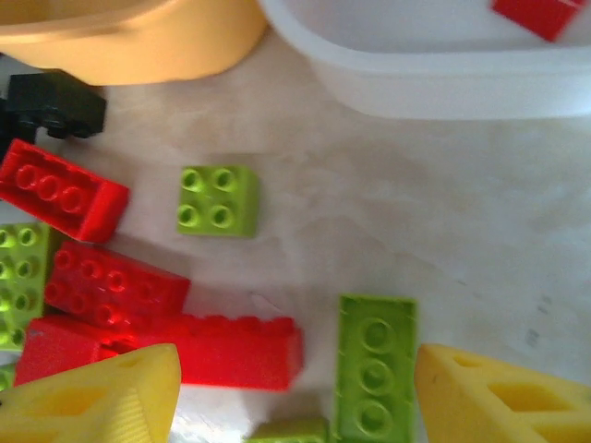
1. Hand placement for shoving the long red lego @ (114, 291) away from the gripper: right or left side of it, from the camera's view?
right
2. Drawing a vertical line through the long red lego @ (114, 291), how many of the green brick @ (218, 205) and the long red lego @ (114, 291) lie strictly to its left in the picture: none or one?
none
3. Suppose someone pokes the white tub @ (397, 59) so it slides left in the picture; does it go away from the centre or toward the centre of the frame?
toward the centre
